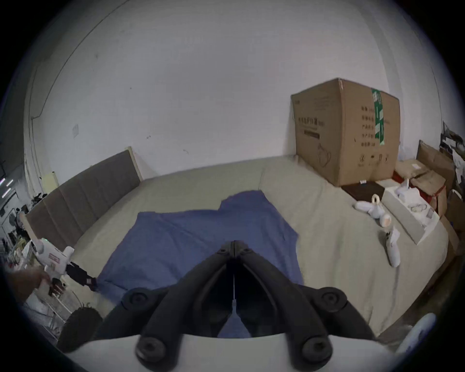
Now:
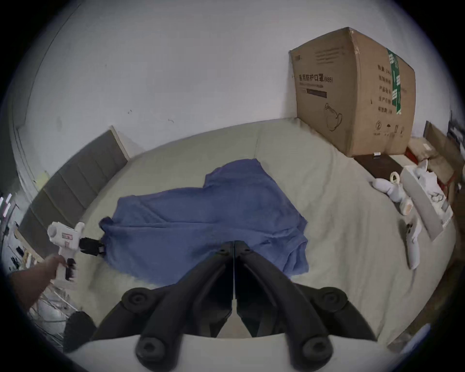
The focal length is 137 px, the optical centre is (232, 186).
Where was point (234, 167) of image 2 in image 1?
[244, 196]
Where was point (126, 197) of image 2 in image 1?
[146, 212]
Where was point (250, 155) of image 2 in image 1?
[256, 187]
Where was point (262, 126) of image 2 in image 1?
[266, 162]
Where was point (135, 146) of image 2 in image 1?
[148, 169]
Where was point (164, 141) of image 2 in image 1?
[178, 169]
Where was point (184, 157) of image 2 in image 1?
[198, 186]
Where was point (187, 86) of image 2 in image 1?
[203, 123]
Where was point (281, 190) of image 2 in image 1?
[279, 214]
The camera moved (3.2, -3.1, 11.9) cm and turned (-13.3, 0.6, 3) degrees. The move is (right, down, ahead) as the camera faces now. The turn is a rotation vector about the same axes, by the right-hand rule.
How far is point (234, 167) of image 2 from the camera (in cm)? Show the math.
Match in image 1: (244, 196)
Lens distortion: small
With the camera's turn undone = (244, 196) rotated by (13.3, -0.6, -3) degrees = (242, 163)
Shift in x = 242 − 234 = 8 px, too small to triangulate
Depth by eye ≈ 40.8 cm
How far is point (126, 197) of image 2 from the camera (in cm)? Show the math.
Match in image 1: (146, 212)
Lens distortion: too large to triangulate
Depth by eye ≈ 50.6 cm
